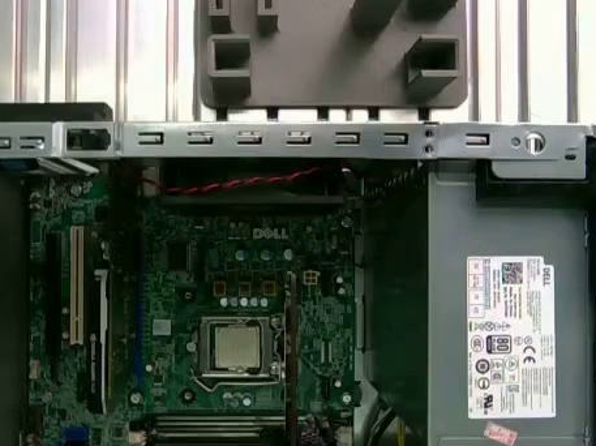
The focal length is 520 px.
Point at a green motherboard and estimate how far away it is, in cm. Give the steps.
Location: (162, 301)
Edge pixels: (30, 340), (353, 344)
Apparent size = √((353 - 30)² + (344 - 340)²) = 323 px
Physical size ≈ 24.1 cm
Depth = focal length · physical size / apparent size = 520 · 24.1 / 323 = 38.8 cm
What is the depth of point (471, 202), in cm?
24.6
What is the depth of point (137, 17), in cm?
40.1
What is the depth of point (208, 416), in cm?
38.3
